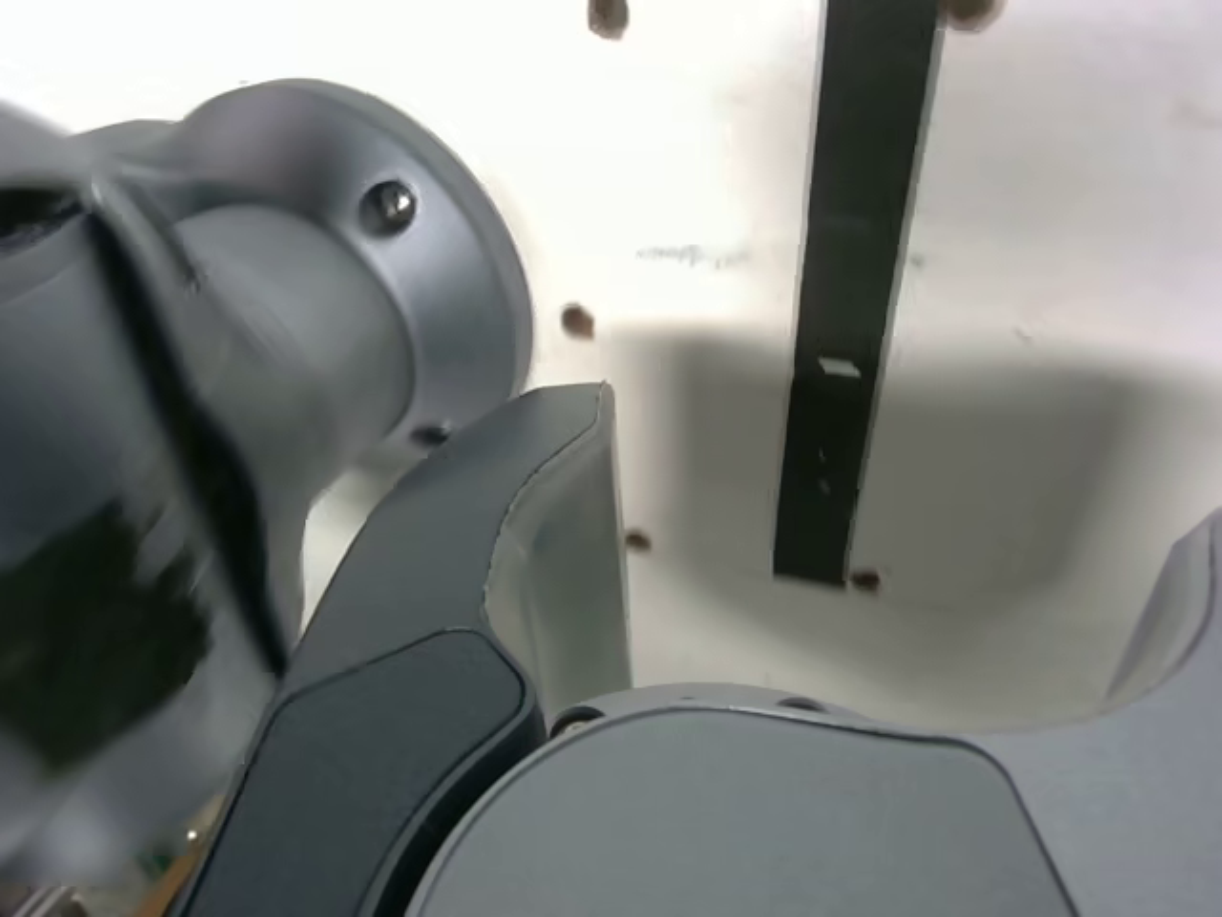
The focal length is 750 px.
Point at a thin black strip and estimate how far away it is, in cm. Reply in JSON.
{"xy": [881, 42], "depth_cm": 13.0}
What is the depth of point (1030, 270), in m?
0.14
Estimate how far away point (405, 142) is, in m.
0.16
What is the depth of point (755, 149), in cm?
14.7
